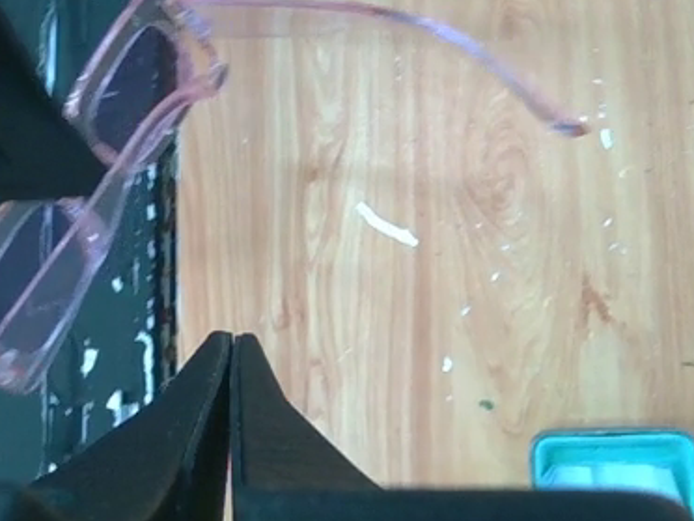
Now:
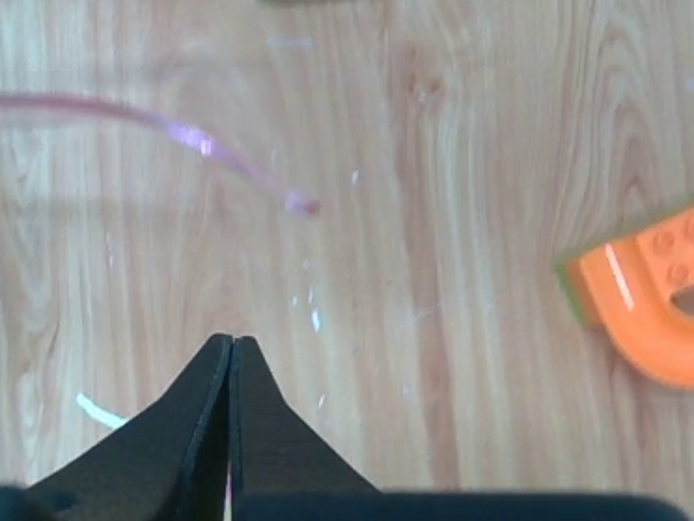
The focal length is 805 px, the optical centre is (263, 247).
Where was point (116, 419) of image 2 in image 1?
[394, 228]
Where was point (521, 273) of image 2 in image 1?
out of view
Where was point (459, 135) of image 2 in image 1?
out of view
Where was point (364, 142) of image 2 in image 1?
out of view
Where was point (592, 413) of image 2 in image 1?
out of view
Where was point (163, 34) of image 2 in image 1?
out of view
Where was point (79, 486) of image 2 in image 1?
on the gripper
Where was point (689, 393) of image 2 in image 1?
out of view
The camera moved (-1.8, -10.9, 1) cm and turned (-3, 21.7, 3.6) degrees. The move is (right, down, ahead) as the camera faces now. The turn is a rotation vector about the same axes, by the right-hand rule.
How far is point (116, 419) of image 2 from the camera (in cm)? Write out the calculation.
Match in image 1: (394, 228)
Lens distortion: small
Corrected for the turn = (394, 228) rotated by (3, -21.7, -3.6) degrees = (82, 186)
Disparity in y = 186 - 419 = -233 px
Pixels from centre = 186 - 247 = -61 px
Depth = (focal length * move down - pixels from centre * move ahead) / disparity = (805 * (-10.9) - (-61) * 1) / (-233) = (-8774.5 - (-61)) / (-233) = -8713.5 / (-233) = 37.4 cm
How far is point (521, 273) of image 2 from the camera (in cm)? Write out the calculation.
Match in image 1: out of view, so can't triangulate
Depth ≈ 38.8 cm
